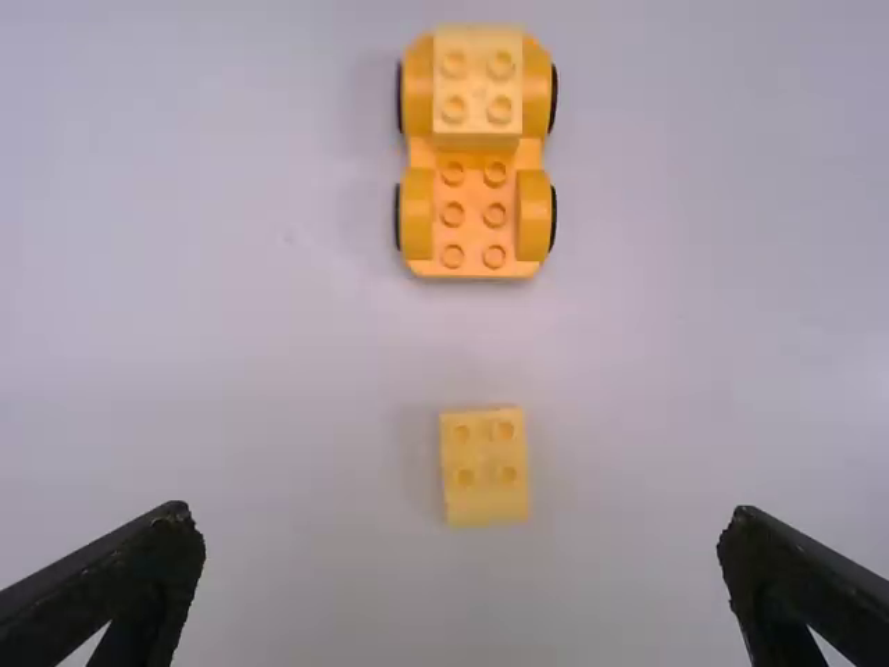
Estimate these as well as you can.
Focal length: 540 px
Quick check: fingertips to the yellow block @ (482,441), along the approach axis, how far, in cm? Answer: 9.6
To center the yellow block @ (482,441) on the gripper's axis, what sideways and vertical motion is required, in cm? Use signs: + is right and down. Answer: (0.9, 5.1)
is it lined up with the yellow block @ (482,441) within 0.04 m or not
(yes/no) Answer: no
